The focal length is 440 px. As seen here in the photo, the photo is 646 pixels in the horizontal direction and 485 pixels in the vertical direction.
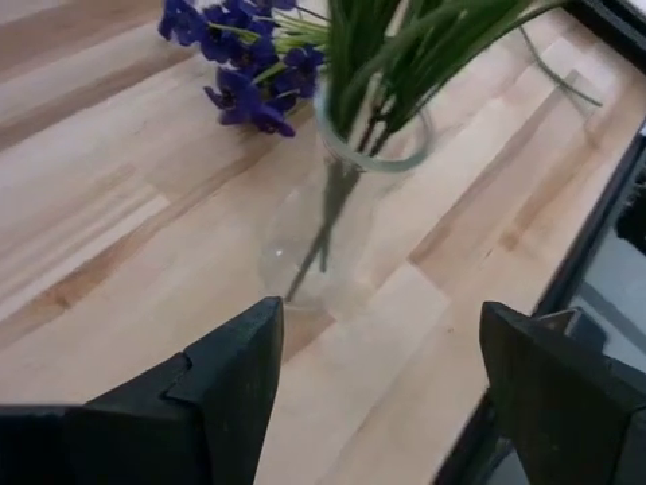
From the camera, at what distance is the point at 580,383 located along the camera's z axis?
0.216 ft

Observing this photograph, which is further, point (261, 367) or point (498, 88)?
point (498, 88)

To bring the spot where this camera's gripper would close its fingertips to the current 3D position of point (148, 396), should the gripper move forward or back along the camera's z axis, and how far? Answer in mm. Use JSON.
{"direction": "back", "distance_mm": 48}

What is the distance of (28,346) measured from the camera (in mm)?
229

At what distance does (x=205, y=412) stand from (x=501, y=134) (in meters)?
0.391

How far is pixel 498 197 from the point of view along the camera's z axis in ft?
1.161

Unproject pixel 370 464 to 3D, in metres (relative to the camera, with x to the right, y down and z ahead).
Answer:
(0.027, 0.125, 0.242)

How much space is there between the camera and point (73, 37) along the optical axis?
0.318m

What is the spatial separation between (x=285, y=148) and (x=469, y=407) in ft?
0.710

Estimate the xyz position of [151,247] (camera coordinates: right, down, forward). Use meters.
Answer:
(-0.102, 0.003, 0.266)

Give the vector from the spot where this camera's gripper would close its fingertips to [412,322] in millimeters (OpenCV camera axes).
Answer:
(43, 33, 177)

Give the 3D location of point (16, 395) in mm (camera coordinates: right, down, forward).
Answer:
(-149, 74, 218)

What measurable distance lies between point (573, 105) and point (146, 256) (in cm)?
43.1

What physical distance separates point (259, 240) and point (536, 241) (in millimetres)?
222

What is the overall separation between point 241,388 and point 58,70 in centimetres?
31.3

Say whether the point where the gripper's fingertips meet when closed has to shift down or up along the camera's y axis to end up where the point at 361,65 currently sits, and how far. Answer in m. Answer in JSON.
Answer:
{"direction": "up", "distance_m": 0.079}

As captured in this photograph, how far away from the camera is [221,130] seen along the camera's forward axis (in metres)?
0.315

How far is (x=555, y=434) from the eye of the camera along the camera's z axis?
73 mm

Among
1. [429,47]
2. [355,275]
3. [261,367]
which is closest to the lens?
[261,367]

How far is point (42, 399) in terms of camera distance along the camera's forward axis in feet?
0.722

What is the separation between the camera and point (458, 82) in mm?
403

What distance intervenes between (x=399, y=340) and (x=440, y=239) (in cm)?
8.7

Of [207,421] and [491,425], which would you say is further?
[491,425]

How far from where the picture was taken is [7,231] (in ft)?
0.822

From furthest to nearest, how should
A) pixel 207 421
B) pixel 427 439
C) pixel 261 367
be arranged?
pixel 427 439
pixel 261 367
pixel 207 421

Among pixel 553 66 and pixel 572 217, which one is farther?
pixel 553 66

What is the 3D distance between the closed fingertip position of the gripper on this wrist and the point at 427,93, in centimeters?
9.0
